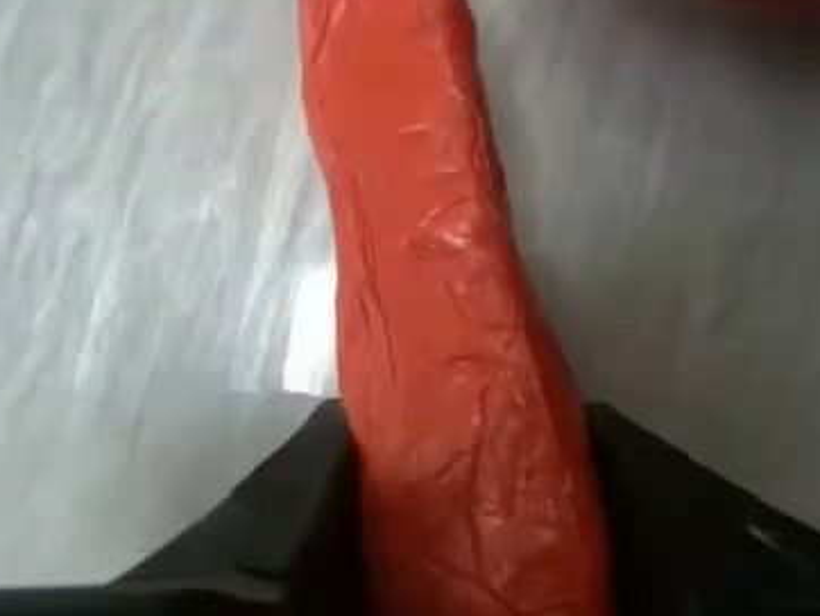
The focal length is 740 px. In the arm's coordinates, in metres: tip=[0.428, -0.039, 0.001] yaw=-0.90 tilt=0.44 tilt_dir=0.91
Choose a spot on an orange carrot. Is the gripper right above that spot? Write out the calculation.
Orange carrot: at (433, 288)
Spot straight below the gripper: (473, 442)
Gap right in the picture: about -0.004 m
Gap up in the picture: about 0.021 m
Picture right, in the arm's axes = (cos(yaw), sin(yaw)) = (cos(-0.90), sin(-0.90)) = (0.622, -0.783)
Picture up, in the arm's axes = (-sin(yaw), cos(yaw)) = (0.783, 0.622)
Move = gap right * picture right + gap up * picture up = -0.004 * (0.622, -0.783) + 0.021 * (0.783, 0.622) = (0.014, 0.016) m
Target = tip + move = (0.428, -0.039) + (0.014, 0.016) = (0.442, -0.023) m
Distance to move = sqrt(0.014^2 + 0.016^2) = 0.021 m
Lined up (within 0.02 m)? 0.021 >= 0.02, so no
